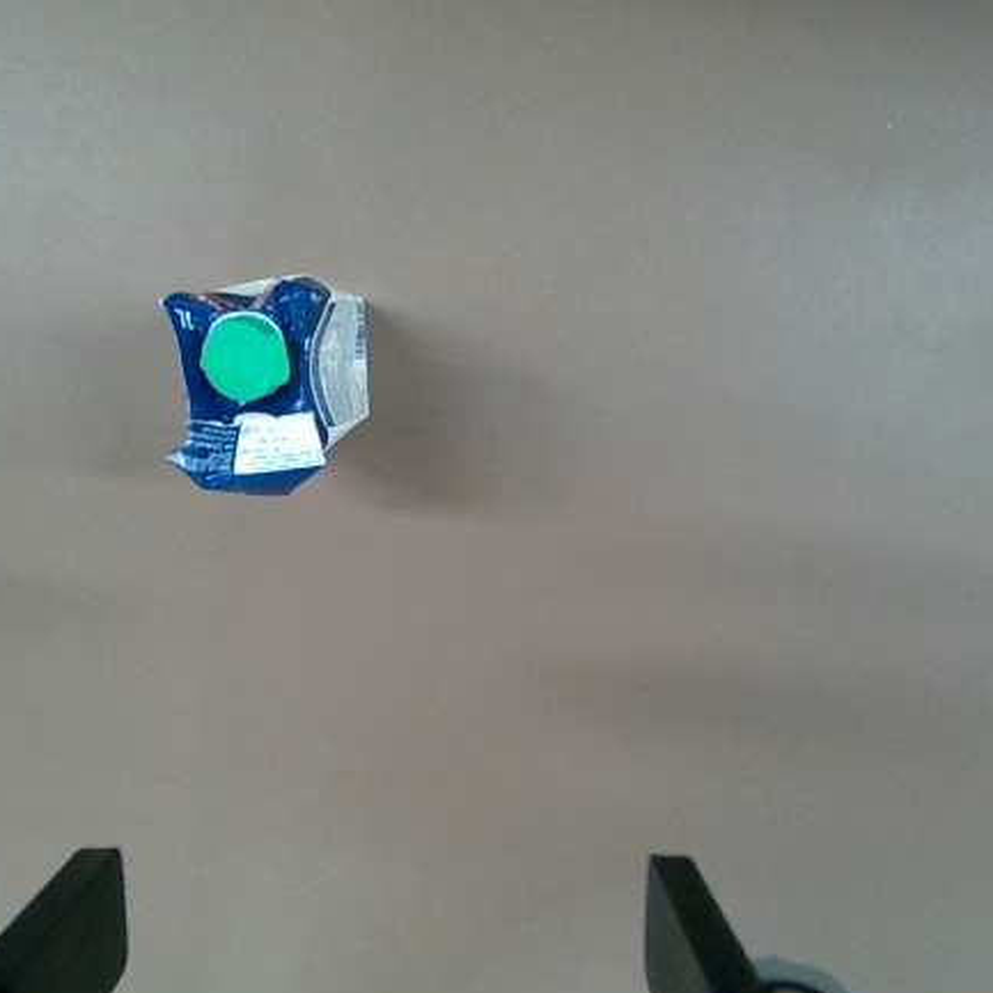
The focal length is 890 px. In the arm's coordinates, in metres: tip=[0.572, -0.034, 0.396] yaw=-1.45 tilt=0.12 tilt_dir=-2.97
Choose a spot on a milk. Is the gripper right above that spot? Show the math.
Milk: at (262, 386)
Going straight down, the gripper lands at: (424, 504)
Gap right in the picture ~ -0.059 m
Gap up in the picture ~ 0.082 m
Picture right, in the arm's axes = (cos(yaw), sin(yaw)) = (cos(-1.45), sin(-1.45)) = (0.121, -0.993)
Picture up, in the arm's axes = (-sin(yaw), cos(yaw)) = (0.993, 0.121)
Move = gap right * picture right + gap up * picture up = -0.059 * (0.121, -0.993) + 0.082 * (0.993, 0.121) = (0.074, 0.069) m
New position = tip + move = (0.572, -0.034) + (0.074, 0.069) = (0.646, 0.035) m
Length of the move = sqrt(0.074**2 + 0.069**2) = 0.101 m
Lined up (within 0.02 m)? 0.101 >= 0.02, so no
